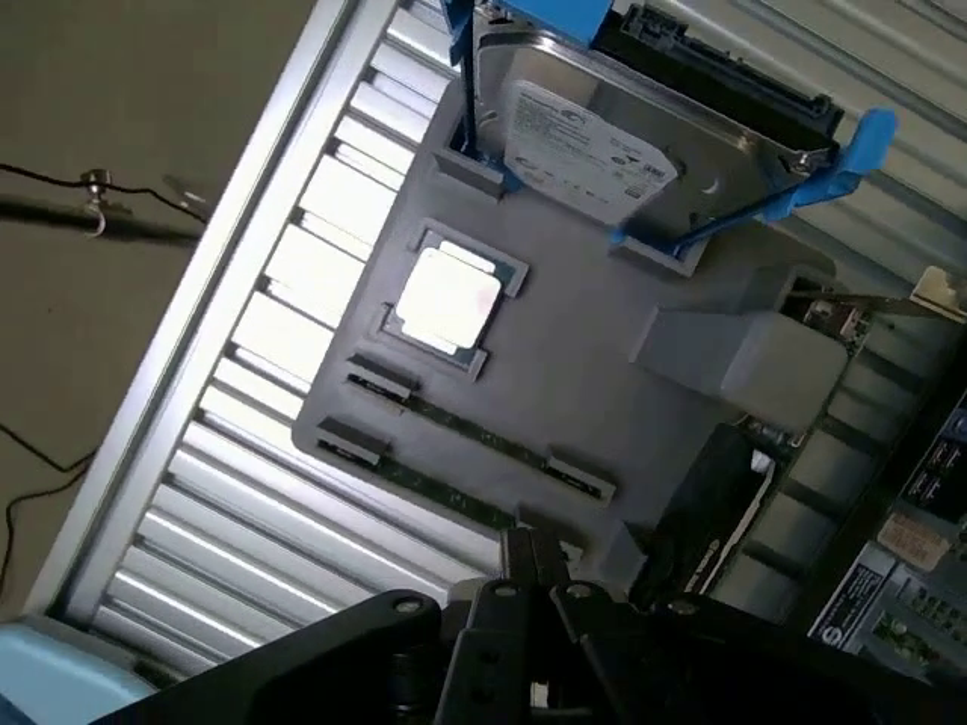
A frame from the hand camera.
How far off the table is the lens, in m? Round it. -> 0.31
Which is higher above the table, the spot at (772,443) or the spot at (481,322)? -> spot at (772,443)
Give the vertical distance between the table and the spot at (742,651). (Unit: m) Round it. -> 0.23
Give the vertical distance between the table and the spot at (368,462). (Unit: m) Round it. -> 0.02
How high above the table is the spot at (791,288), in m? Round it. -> 0.05
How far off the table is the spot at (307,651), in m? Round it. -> 0.23
